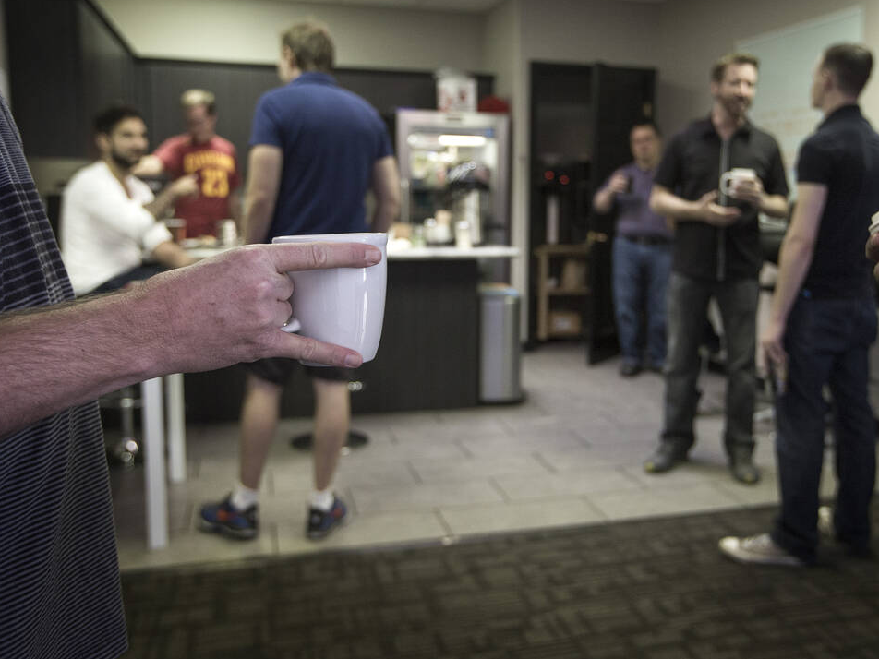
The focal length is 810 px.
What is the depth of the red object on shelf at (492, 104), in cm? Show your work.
Opposite edges: (477, 104), (510, 107)
Physical span ~ 26.2 cm
Span in the image = sqrt((510 - 477)**2 + (107 - 104)**2) = 33 px
Distance = focal length * physical span / span in the image = 810 * 26.2 / 33 = 643.1 cm
